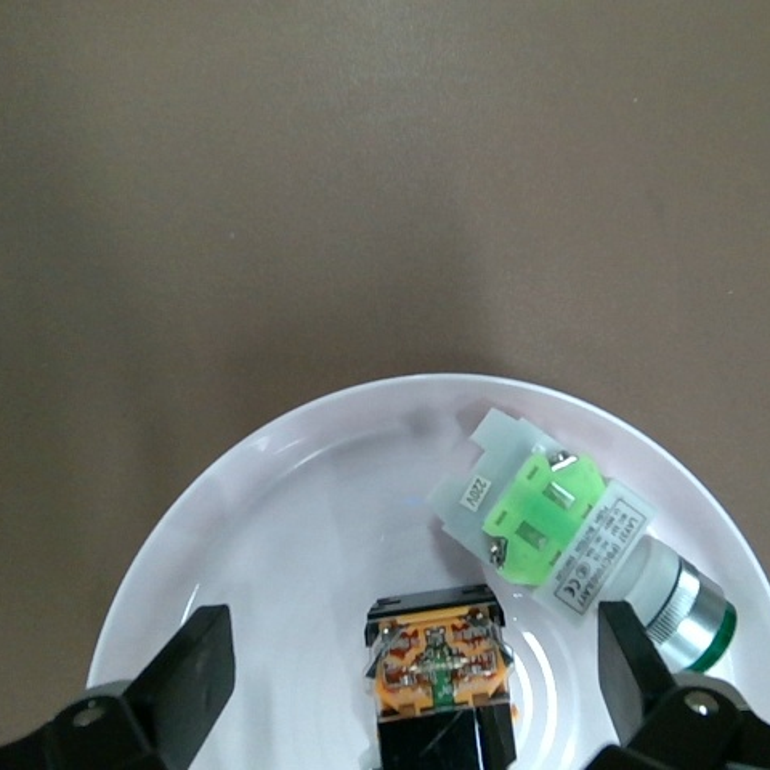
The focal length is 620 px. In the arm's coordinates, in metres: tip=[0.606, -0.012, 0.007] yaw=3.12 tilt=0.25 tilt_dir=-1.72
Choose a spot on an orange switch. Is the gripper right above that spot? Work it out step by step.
Orange switch: pixel (438, 661)
Spot straight below the gripper: (415, 613)
Error right in the image ≈ 0.005 m
Error up in the image ≈ -0.009 m
Image right, in the arm's axes = (cos(yaw), sin(yaw)) = (cos(3.12), sin(3.12)) = (-1.000, 0.022)
Image up, in the arm's axes = (-sin(yaw), cos(yaw)) = (-0.022, -1.000)
Move = error right × image right + error up × image up = 0.005 × (-1.000, 0.022) + (-0.009) × (-0.022, -1.000) = (-0.005, 0.009) m
Goal = tip + move = (0.606, -0.012) + (-0.005, 0.009) = (0.601, -0.003) m
Distance to move = √((-0.005)² + 0.009²) = 0.010 m
Lined up (within 0.02 m)? 0.010 < 0.02, so yes
